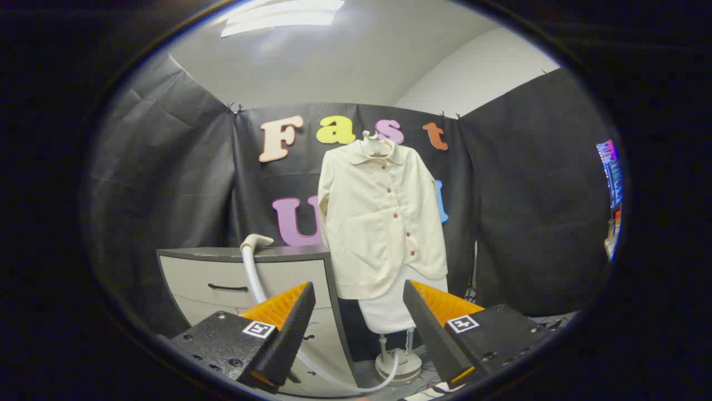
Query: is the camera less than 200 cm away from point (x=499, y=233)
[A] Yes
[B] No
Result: [A]
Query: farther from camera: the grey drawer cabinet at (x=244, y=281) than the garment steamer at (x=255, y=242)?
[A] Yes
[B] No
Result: [B]
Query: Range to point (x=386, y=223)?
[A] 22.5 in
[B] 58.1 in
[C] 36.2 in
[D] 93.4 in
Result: [A]
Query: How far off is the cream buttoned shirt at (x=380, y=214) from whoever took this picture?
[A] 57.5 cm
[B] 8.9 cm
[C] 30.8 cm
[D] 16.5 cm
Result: [A]
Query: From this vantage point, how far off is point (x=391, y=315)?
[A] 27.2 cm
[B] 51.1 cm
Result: [B]
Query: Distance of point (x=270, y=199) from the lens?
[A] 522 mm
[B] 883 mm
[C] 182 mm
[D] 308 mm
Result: [B]
